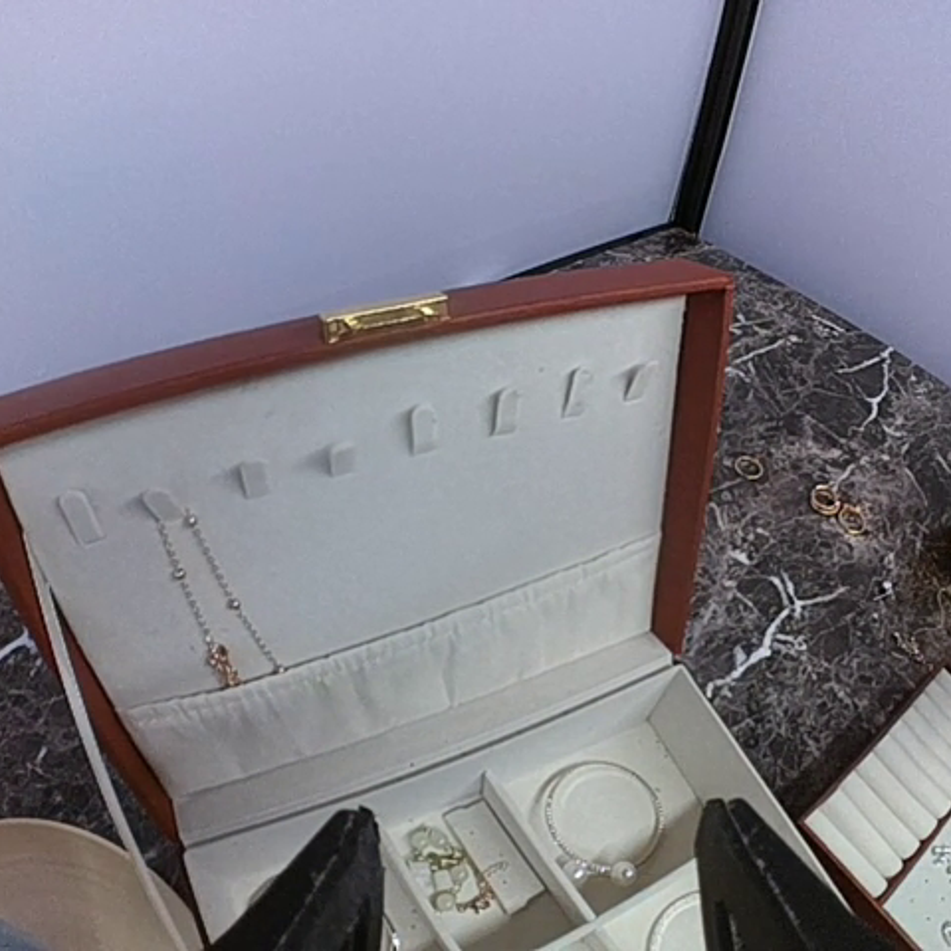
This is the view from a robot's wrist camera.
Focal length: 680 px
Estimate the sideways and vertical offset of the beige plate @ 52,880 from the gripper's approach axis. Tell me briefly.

Move the gripper 0.218 m left and 0.168 m down.

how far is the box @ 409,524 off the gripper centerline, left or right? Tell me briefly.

Something like 0.040 m left.

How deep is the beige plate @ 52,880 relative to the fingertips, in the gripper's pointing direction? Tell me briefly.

0.062 m.

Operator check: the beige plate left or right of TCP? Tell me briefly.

The answer is left.

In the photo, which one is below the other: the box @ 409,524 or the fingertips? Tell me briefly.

In the photo, the fingertips are below the box @ 409,524.

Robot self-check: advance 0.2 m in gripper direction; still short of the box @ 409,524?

Nope.

